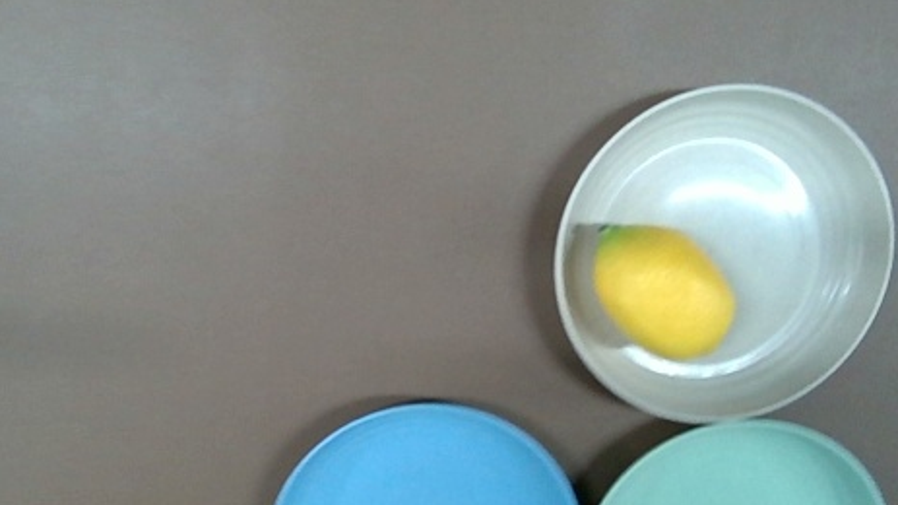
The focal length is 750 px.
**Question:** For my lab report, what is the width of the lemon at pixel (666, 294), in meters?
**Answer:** 0.072m

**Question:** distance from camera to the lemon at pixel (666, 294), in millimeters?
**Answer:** 403mm

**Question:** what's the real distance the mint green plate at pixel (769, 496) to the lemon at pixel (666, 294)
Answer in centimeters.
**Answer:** 18.3cm

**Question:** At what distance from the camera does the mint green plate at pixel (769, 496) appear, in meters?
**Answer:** 0.486m

